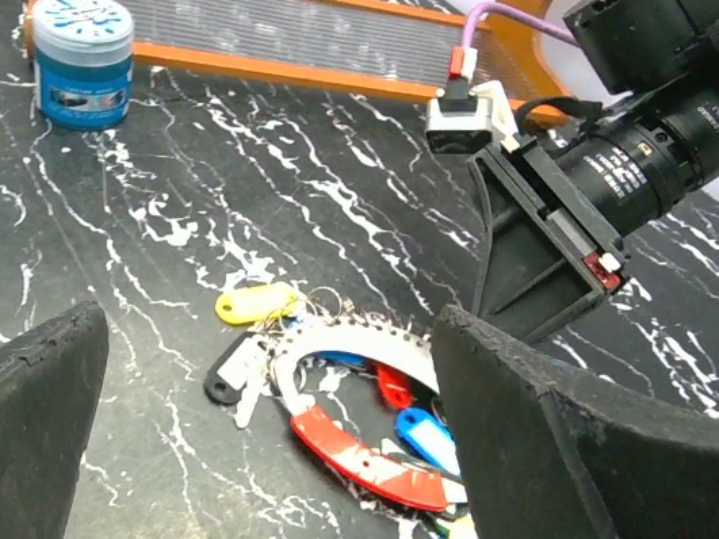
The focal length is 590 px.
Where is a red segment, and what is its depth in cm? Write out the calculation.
Pixel: (409, 485)
Edges: (291, 419), (446, 506)
Size in pixels = sqrt((446 - 291)**2 + (506 - 419)**2) = 178 px
True size ~ 8.4 cm
Distance from the camera = focal length * true size / size in pixels = 590 * 8.4 / 178 = 27.8 cm
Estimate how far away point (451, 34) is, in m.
0.649
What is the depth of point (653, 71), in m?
0.293
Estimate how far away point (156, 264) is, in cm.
34.5
